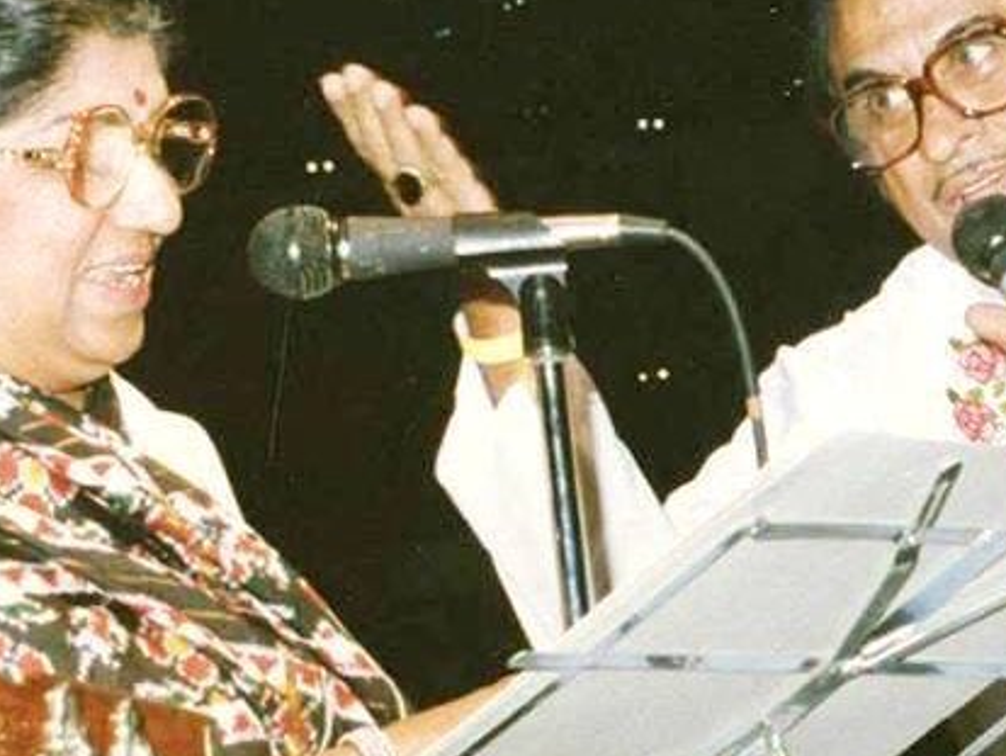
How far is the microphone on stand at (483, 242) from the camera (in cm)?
211.5
